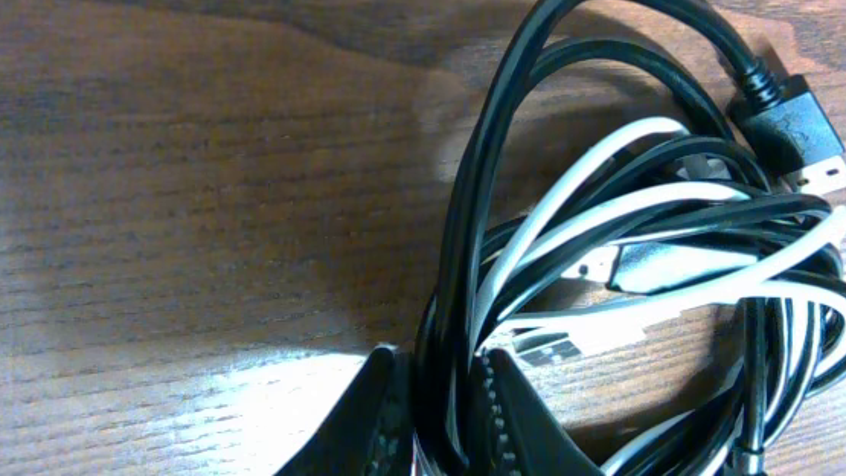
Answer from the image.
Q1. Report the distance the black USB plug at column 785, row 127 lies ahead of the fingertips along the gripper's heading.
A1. About 3.2 centimetres

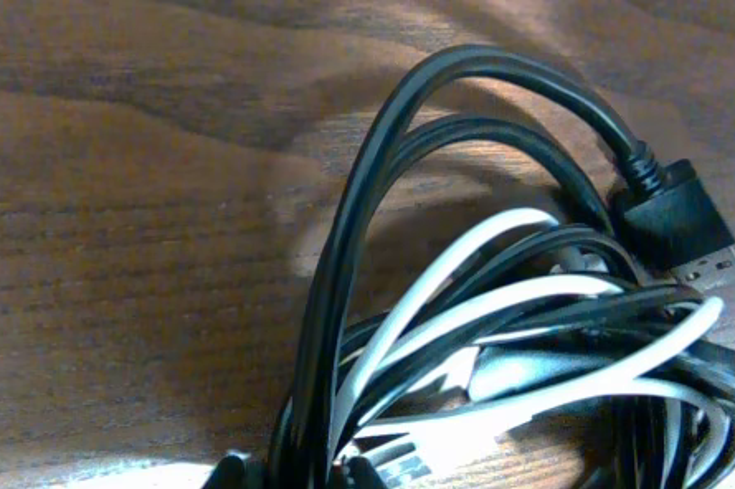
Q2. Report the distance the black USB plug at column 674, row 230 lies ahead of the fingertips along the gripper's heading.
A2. About 2.9 centimetres

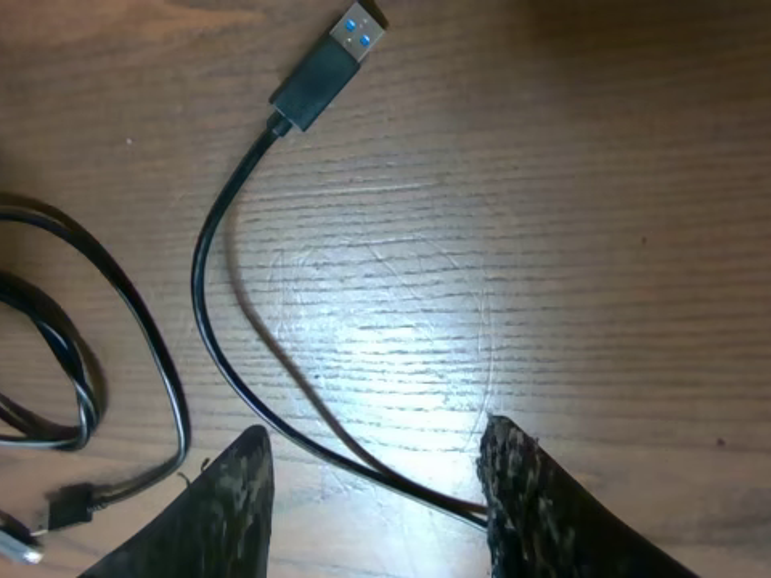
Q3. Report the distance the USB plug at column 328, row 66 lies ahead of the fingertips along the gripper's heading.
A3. About 10.4 centimetres

